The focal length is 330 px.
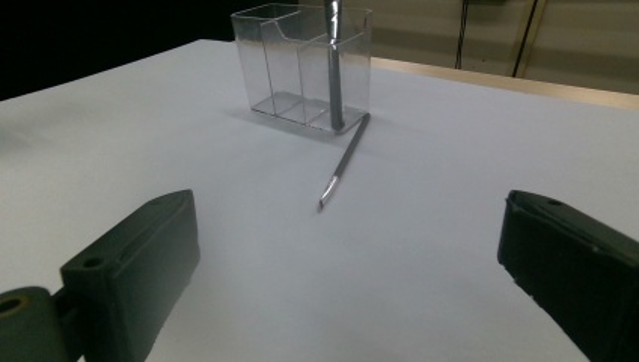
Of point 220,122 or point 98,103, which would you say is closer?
point 220,122

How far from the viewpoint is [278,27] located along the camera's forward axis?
28.6cm

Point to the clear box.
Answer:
(302,64)

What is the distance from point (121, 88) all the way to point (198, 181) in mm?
298

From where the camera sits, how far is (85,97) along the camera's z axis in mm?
445

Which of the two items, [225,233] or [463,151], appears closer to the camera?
[225,233]

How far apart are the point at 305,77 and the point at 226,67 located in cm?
25.8

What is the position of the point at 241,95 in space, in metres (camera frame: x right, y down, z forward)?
(-0.095, -0.106, 0.407)

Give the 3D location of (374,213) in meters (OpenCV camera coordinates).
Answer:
(0.039, 0.022, 0.225)

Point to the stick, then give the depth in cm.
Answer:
(345, 162), 27.3 cm

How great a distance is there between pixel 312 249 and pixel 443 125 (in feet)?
0.621

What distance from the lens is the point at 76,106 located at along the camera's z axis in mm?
421

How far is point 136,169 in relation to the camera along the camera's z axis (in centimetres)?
29.1

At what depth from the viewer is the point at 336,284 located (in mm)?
183

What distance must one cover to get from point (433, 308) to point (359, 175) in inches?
4.70

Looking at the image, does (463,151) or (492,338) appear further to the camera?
(463,151)

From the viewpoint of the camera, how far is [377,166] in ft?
0.881

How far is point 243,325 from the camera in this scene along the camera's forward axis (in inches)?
6.61

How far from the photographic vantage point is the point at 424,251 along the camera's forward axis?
0.196 metres
